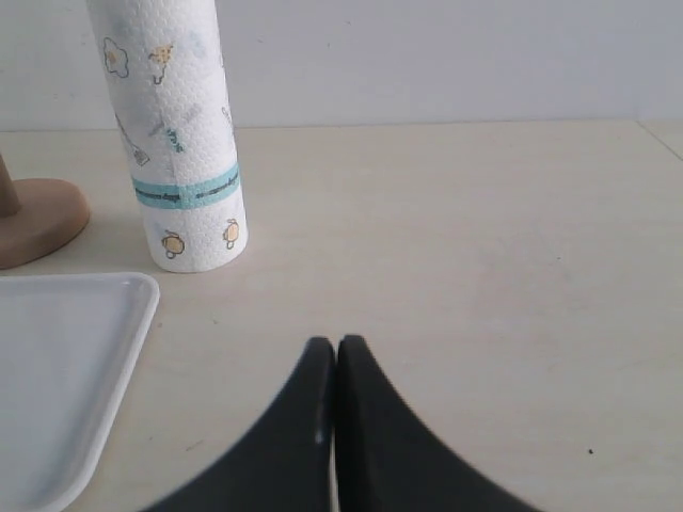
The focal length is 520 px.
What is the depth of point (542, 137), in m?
0.623
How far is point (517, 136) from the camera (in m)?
0.627
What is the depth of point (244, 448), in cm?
7.3
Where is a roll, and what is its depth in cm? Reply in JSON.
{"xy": [176, 128], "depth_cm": 36.2}
